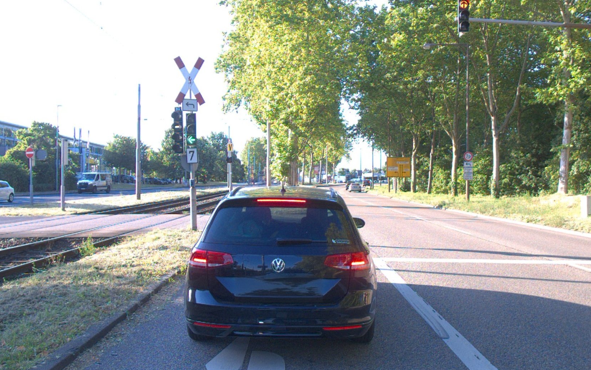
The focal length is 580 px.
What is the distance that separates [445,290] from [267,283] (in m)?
4.48

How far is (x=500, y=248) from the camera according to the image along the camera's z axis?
13914mm

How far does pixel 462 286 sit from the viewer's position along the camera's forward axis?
28.9ft

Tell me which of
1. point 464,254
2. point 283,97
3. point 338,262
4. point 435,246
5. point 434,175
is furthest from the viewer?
point 434,175

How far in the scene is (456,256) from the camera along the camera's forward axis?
12170 mm

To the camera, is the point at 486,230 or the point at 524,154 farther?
the point at 524,154

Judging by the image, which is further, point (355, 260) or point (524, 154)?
point (524, 154)

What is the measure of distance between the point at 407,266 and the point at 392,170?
5755 centimetres

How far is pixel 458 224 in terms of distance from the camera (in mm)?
21971

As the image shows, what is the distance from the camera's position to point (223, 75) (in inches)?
2412

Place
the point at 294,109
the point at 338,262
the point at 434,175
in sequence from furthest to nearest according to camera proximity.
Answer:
the point at 434,175, the point at 294,109, the point at 338,262

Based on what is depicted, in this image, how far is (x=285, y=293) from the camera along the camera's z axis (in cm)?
477

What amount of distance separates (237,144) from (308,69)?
8.64 meters

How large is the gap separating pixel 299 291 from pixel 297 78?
30499 millimetres

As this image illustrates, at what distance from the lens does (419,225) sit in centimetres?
2124

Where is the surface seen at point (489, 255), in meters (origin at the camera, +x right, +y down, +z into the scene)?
(4.17, 1.45, 12.39)

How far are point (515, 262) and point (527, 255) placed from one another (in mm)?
1527

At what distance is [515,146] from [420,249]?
4135 cm

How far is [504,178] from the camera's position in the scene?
169ft

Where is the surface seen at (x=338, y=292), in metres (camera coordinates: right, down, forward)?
(0.35, 0.83, 4.74)

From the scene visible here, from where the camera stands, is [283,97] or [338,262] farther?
[283,97]

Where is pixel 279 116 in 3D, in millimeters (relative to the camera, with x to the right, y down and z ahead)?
(-1136, -4641, 41399)

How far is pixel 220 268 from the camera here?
4.84 m
